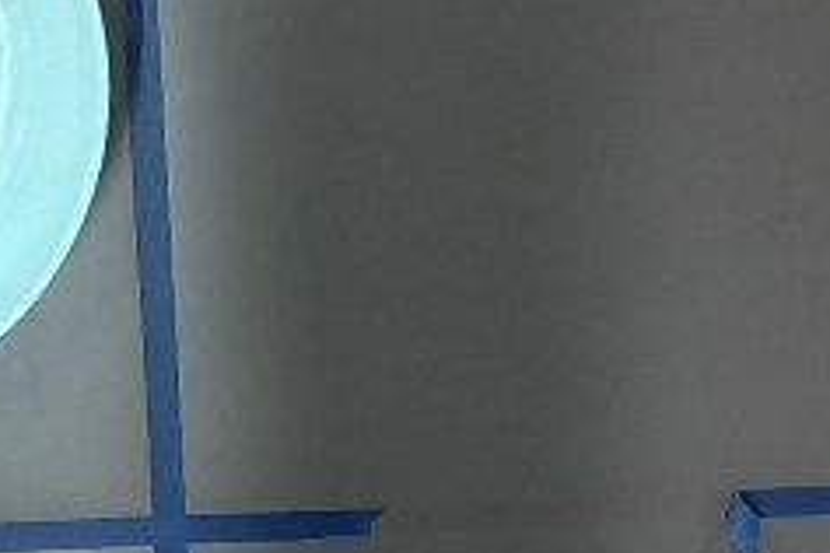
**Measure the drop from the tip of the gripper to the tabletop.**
Approximately 29.3 centimeters

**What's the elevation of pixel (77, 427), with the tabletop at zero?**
Approximately 0.0 centimeters

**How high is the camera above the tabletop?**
Approximately 43.7 centimeters

